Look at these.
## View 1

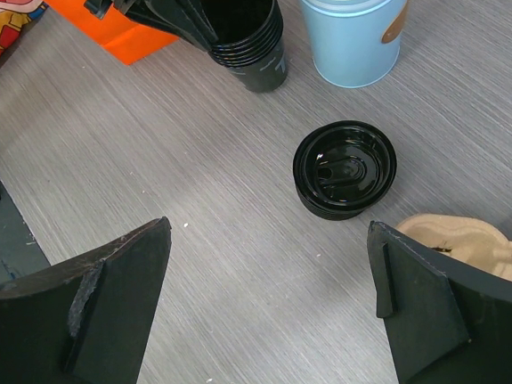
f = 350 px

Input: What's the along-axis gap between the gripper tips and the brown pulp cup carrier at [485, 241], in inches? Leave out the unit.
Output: 3.3
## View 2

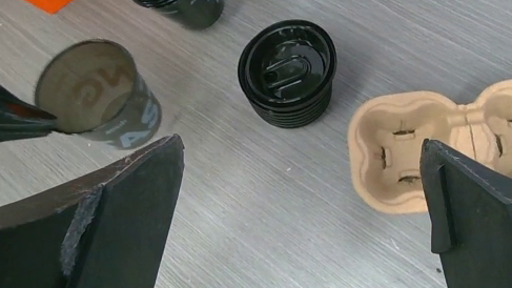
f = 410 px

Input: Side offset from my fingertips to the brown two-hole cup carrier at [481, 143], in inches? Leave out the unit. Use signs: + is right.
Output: 6.0
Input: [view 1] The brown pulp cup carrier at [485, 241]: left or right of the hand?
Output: right
